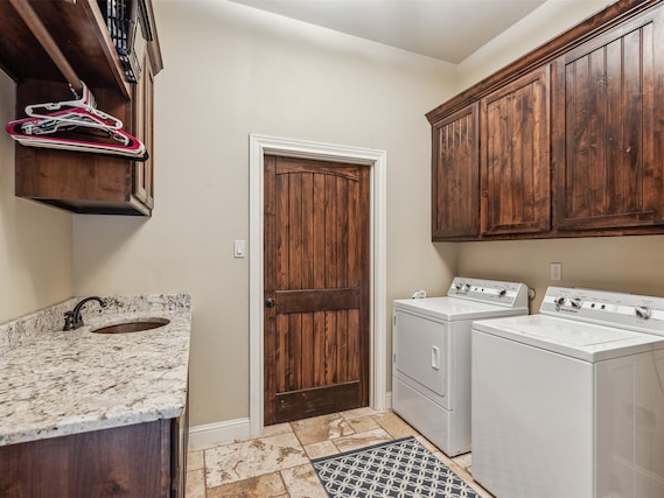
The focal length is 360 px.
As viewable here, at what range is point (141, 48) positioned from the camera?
161 centimetres

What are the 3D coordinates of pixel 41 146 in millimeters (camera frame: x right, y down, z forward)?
(-1056, -373, 1345)

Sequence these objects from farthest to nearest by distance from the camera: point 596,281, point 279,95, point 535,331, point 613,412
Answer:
point 279,95 → point 596,281 → point 535,331 → point 613,412

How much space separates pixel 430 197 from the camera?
9.94 feet

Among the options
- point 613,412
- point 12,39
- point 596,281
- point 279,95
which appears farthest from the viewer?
point 279,95

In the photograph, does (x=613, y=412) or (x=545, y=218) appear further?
(x=545, y=218)

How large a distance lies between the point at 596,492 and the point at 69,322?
2.32m

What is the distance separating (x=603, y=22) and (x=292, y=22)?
73.7 inches

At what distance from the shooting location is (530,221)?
211cm

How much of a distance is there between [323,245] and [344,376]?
1.05 metres

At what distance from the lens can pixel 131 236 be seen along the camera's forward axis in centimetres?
220

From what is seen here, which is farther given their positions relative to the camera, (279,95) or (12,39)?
(279,95)

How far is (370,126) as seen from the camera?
2808mm

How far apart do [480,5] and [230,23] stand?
1677 mm

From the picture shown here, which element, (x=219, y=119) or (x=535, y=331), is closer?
(x=535, y=331)

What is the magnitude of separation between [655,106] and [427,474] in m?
2.11

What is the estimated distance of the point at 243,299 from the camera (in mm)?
2449

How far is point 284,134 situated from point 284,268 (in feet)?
3.13

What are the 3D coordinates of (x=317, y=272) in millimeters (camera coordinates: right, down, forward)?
(-104, 178, 2763)

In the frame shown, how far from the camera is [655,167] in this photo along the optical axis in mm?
1515

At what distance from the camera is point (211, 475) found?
2049 millimetres

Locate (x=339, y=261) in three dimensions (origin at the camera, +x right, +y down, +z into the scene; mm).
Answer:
(57, 100, 2824)

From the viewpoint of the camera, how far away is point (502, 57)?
9.03ft
